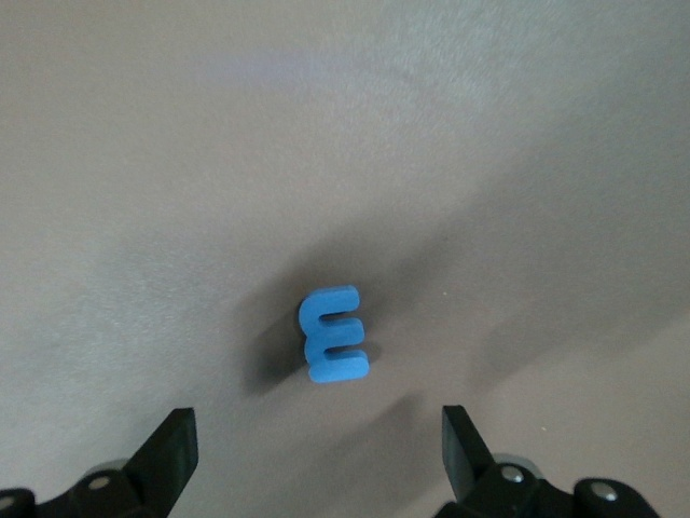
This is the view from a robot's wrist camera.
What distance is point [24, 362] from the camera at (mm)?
171mm or so.
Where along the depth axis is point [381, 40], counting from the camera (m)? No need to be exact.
Roughly 0.15m from the viewpoint.
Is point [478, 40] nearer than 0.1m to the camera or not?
no
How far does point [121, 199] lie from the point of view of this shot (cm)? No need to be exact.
About 16cm from the camera.
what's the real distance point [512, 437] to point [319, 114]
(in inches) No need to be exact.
Somewhere around 6in.
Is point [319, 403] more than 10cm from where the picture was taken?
yes
